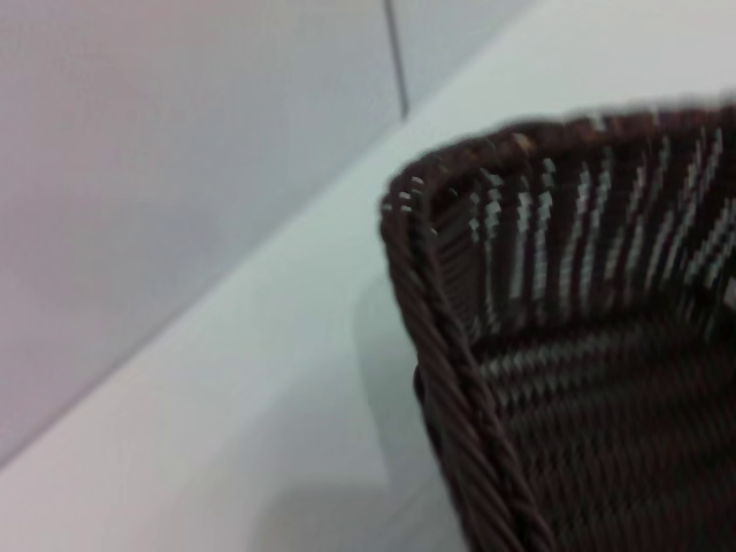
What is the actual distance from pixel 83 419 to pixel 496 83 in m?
0.39

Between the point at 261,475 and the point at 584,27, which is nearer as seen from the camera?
the point at 261,475

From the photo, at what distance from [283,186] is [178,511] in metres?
0.22

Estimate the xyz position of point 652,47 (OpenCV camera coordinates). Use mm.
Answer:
(223, -177, 540)

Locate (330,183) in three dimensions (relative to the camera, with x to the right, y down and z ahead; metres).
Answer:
(-0.022, -0.071, 0.519)

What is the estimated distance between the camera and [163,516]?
423mm

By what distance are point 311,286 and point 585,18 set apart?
1.034ft

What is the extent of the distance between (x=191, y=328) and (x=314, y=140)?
0.15m

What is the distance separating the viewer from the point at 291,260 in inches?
19.74

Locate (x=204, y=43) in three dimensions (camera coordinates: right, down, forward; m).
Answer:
(-0.083, -0.125, 0.374)

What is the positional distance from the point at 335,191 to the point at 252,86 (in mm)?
127

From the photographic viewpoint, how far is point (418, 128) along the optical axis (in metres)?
0.54

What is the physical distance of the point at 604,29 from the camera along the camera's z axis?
55.9 cm

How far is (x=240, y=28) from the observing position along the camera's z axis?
1.262 feet

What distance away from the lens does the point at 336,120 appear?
483 mm

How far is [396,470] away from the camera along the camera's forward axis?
413mm

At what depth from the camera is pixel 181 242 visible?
0.44 m

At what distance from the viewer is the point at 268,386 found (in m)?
0.46

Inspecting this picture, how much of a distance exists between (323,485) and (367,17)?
0.956 feet

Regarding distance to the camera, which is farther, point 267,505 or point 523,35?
point 523,35
